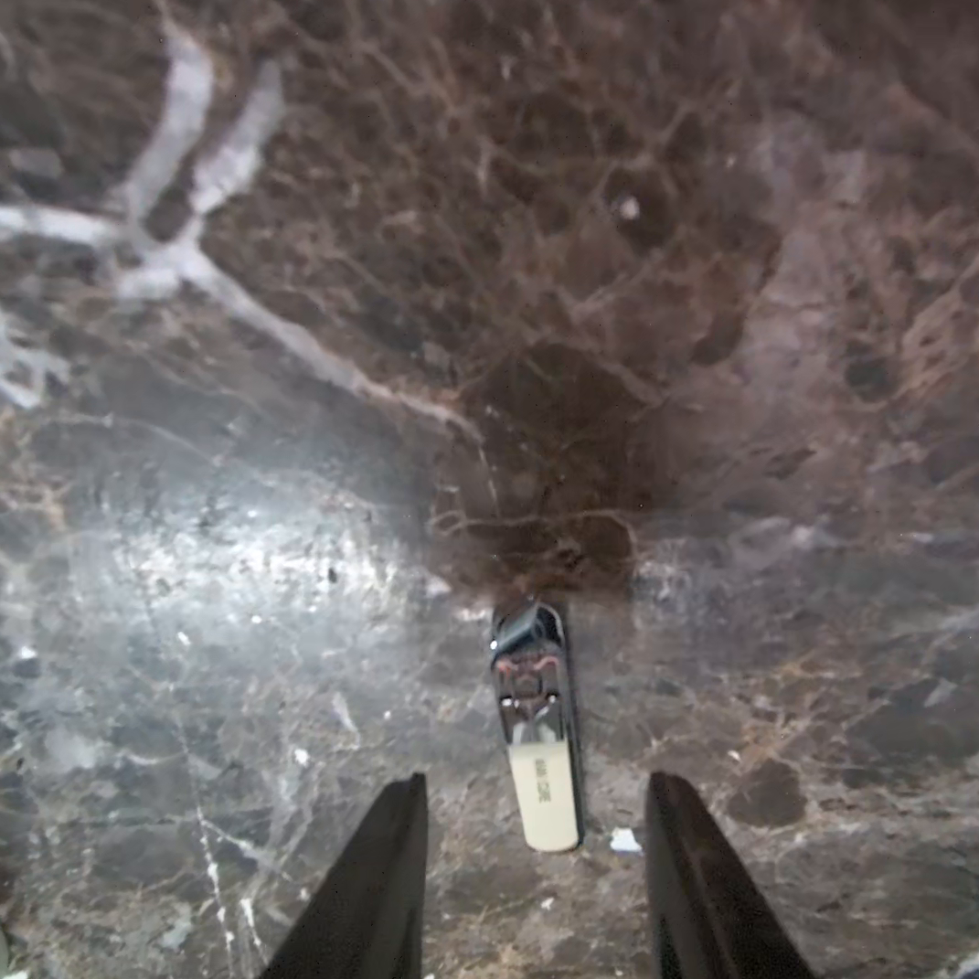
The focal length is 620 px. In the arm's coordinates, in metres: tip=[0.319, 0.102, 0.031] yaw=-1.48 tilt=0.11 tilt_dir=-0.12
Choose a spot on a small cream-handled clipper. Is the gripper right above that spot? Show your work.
Small cream-handled clipper: at (537, 737)
Going straight down, the gripper lands at: (530, 761)
Error right in the picture ≈ 0.002 m
Error up in the picture ≈ 0.006 m
Picture right, in the arm's axes = (cos(yaw), sin(yaw)) = (cos(-1.48), sin(-1.48)) = (0.091, -0.996)
Picture up, in the arm's axes = (-sin(yaw), cos(yaw)) = (0.996, 0.091)
Move = error right × picture right + error up × picture up = 0.002 × (0.091, -0.996) + 0.006 × (0.996, 0.091) = (0.006, -0.001) m
Goal = tip + move = (0.319, 0.102) + (0.006, -0.001) = (0.325, 0.101) m
Distance to move = √(0.006² + (-0.001)²) = 0.006 m
Lined up (within 0.02 m)? 0.006 < 0.02, so yes
